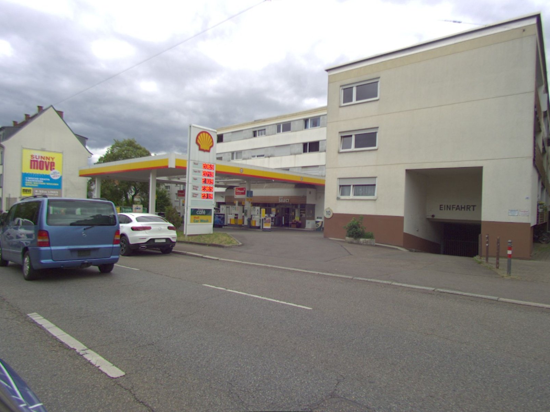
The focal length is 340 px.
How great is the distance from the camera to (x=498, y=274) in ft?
28.4

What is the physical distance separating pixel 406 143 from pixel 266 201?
23.5 m

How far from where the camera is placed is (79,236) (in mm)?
7069

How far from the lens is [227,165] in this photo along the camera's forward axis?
83.4 feet

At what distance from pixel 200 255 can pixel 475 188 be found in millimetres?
15324

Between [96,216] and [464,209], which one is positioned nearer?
[96,216]

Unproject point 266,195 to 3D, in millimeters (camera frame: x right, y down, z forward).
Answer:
(-939, -1170, 39746)

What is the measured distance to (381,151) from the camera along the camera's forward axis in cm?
1847

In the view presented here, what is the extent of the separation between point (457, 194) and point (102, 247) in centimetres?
1860

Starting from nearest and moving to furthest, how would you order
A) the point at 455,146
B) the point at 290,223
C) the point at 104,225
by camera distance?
the point at 104,225, the point at 455,146, the point at 290,223

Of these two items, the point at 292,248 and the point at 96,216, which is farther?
the point at 292,248

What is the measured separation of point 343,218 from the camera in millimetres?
19869

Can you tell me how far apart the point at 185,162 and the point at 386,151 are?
1271cm

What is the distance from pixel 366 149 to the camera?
754 inches

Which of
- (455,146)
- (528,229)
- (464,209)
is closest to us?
(528,229)

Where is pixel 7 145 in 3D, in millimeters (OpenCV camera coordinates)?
(-36130, -8008, 46783)

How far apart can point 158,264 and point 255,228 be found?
19.3 meters

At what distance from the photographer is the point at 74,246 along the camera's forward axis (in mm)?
6989

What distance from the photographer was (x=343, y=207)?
19.9 m

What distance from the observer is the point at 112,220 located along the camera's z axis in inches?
310

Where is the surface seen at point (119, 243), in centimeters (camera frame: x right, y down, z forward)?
(-344, 81, 764)

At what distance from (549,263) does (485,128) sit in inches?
240
